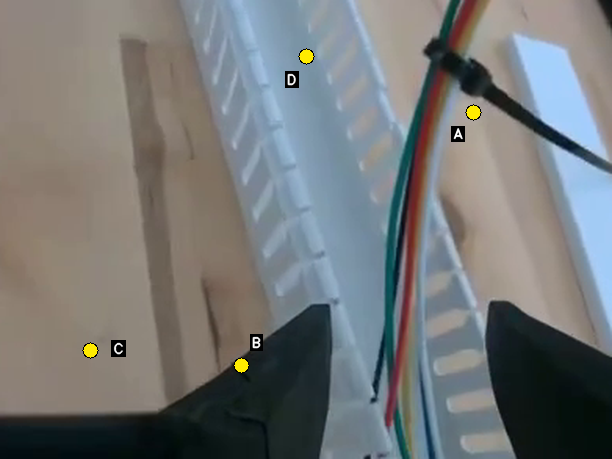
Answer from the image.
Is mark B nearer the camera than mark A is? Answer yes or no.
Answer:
yes
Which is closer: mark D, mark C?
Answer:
mark C
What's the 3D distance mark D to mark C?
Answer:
153mm
